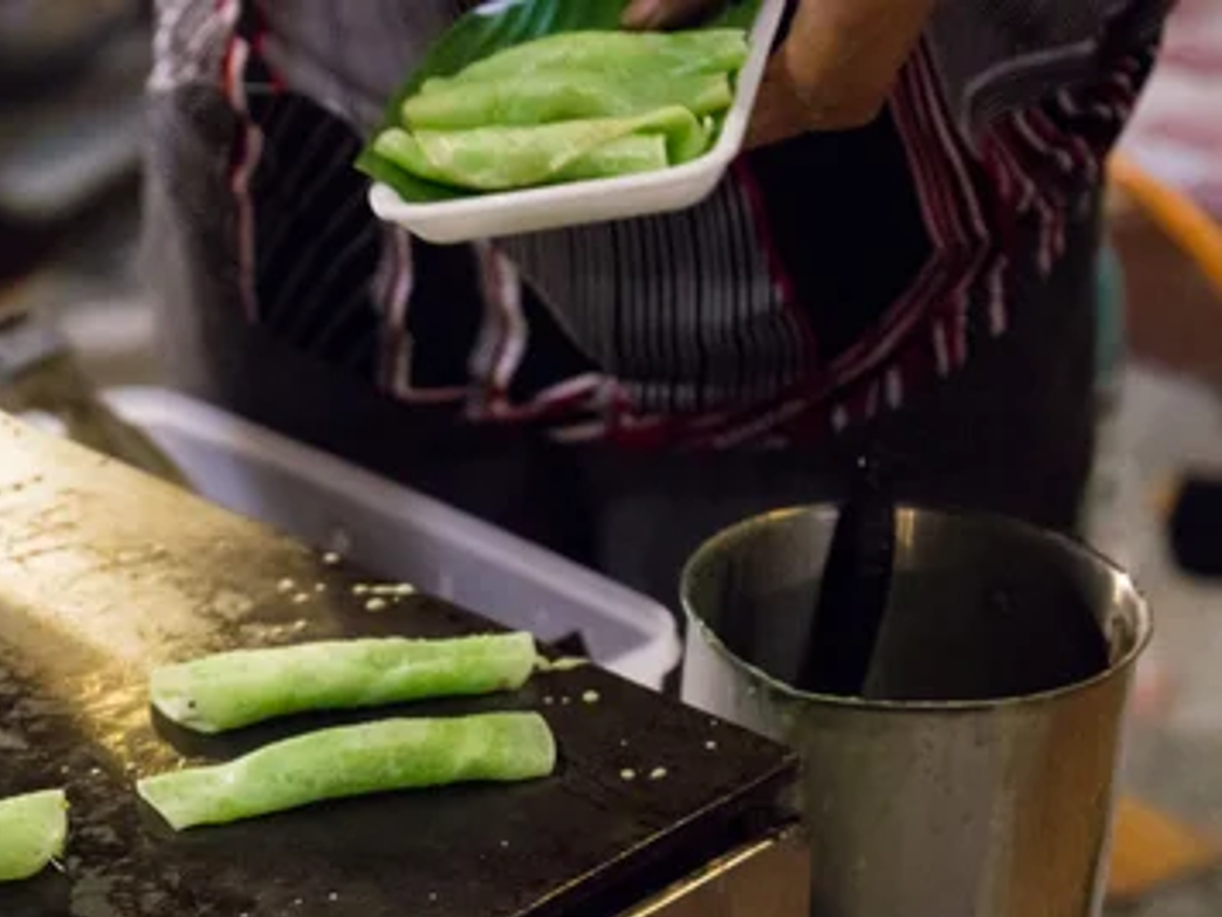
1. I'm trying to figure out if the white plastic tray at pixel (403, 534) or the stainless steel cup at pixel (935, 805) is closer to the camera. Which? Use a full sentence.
In this photo, of the white plastic tray at pixel (403, 534) and the stainless steel cup at pixel (935, 805), the one closer to the camera is the stainless steel cup.
